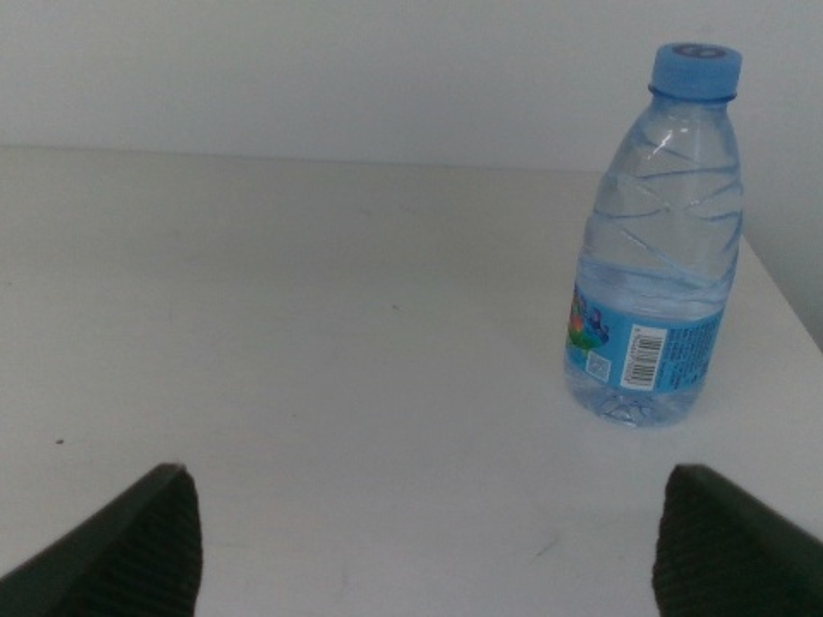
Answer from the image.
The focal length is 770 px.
If your backpack had only a little room left, which would be harder to squeeze in: the bottle at pixel (664, 223) or the blue cap at pixel (695, 74)?
1: the blue cap 2: the bottle
2: the bottle
Which side border of the image, left or right, has less space between it and the bottle at pixel (664, 223)?
1: left 2: right
2: right
Which border of the frame, right or left, lies nearest the blue cap at pixel (695, 74)?
1: right 2: left
1: right
Which way should the bottle at pixel (664, 223) be pushed to move it toward the middle of the photo, right or left?
1: left 2: right
1: left
Where should a text box go to avoid covering the blue cap at pixel (695, 74), left or right?
1: right 2: left
2: left
